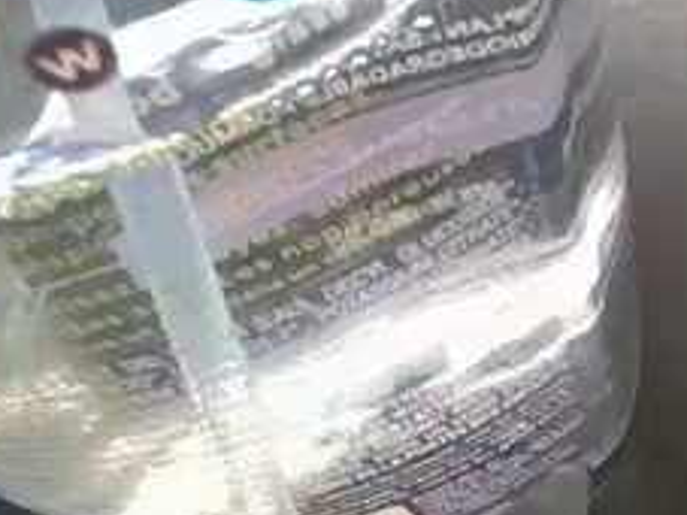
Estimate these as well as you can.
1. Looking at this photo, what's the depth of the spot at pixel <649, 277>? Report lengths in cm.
13.3
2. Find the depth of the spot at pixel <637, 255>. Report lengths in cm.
13.5
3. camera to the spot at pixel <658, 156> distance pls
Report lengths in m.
0.142
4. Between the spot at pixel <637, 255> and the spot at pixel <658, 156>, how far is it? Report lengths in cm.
1.7
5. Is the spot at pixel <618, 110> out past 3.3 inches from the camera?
Yes.
